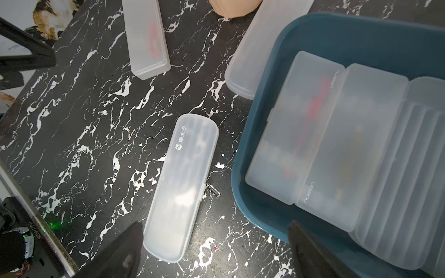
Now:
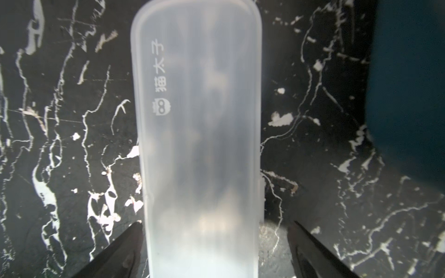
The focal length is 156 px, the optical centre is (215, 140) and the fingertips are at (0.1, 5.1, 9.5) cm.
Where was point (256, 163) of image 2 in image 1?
[205, 179]
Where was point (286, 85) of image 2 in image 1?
[224, 153]
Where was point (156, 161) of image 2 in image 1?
[170, 165]
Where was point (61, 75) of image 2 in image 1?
[145, 120]
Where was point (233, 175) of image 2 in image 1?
[196, 182]
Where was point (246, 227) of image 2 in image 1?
[194, 206]
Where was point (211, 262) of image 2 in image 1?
[176, 217]
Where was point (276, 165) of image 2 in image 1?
[213, 183]
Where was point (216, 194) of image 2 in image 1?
[187, 188]
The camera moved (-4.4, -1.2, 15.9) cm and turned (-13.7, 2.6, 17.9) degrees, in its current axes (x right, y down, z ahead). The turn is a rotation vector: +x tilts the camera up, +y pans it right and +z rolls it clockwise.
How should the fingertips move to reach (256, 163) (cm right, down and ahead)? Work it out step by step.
Match in image 1: (205, 179)
Lens distortion: small
Without the rotation = (205, 179) rotated by (13.7, -2.6, -17.9) degrees = (205, 144)
Disparity in x = 205 - 256 = -51 px
Pixels from centre = 205 - 215 = -10 px
Depth = (focal length * move right - pixels from centre * move ahead) / disparity = (156 * (-4.4) - (-10) * 15.9) / (-51) = (-686.4 - (-159)) / (-51) = -527.4 / (-51) = 10.3 cm
Right of the camera = (x - centre x) * depth / focal length = (256 - 215) * 10.3 / 156 = 2.7 cm
Down from the camera = (y - centre y) * depth / focal length = (163 - 140) * 10.3 / 156 = 1.5 cm
From the fingertips = (right, down, depth) - fingertips = (2.7, 1.5, 10.3) - (0.1, 5.1, 9.5) = (2.6, -3.6, 0.8) cm
Would closing now pinch that exact spot? no
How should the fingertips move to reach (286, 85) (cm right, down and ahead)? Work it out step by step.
Match in image 1: (224, 153)
Lens distortion: small
Without the rotation = (224, 153) rotated by (13.7, -2.6, -17.9) degrees = (215, 114)
Disparity in x = 215 - 286 = -71 px
Pixels from centre = 215 - 215 = 0 px
Depth = (focal length * move right - pixels from centre * move ahead) / disparity = (156 * (-4.4) - 0 * 15.9) / (-71) = (-686.4 - 0) / (-71) = -686.4 / (-71) = 9.7 cm
Right of the camera ≈ 4.4 cm
Down from the camera ≈ -3.2 cm
From the fingertips = (right, down, depth) - fingertips = (4.4, -3.2, 9.7) - (0.1, 5.1, 9.5) = (4.3, -8.3, 0.2) cm
Would closing now pinch that exact spot? no
